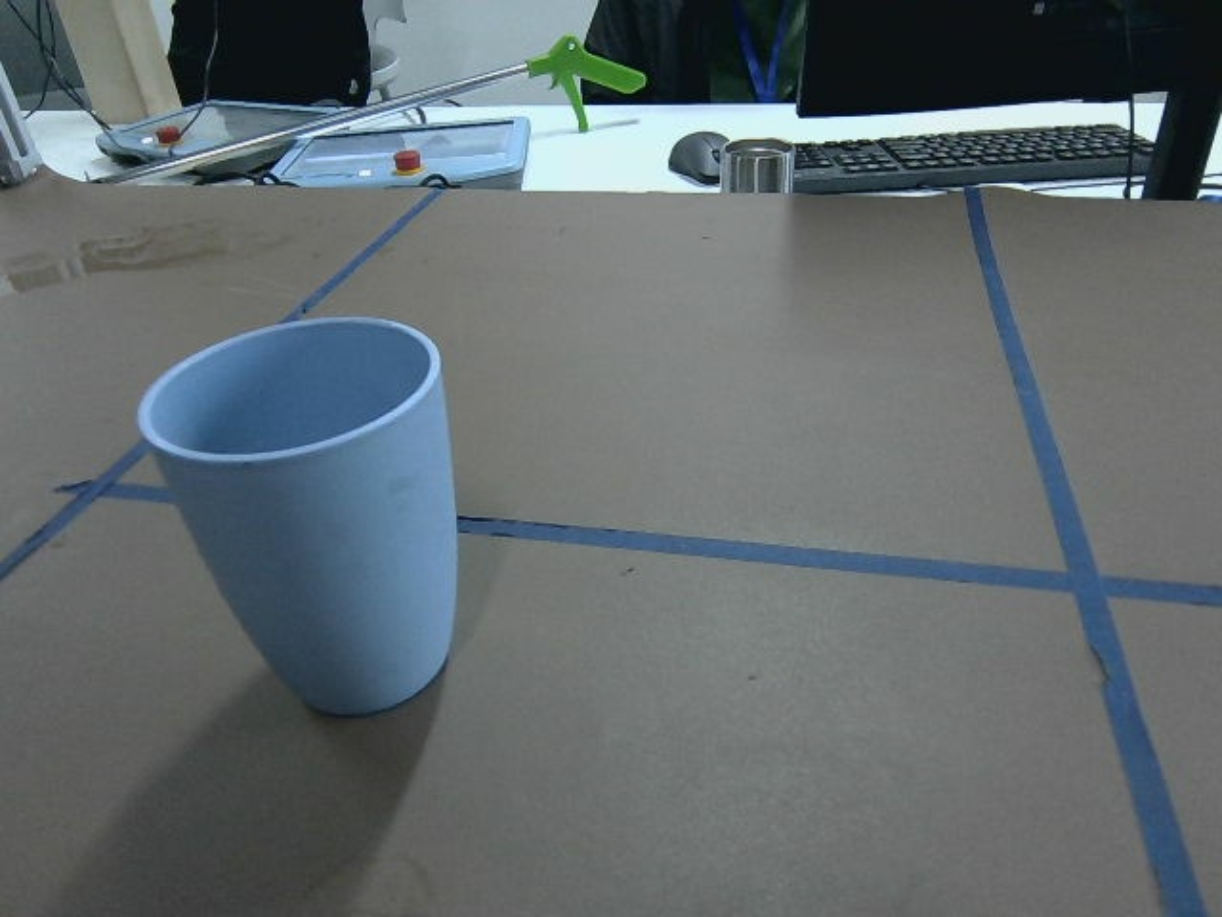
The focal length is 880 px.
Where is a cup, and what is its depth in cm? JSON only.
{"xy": [337, 602], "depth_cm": 24.6}
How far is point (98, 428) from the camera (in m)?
0.431
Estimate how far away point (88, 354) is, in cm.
50.0
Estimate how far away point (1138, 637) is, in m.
0.288
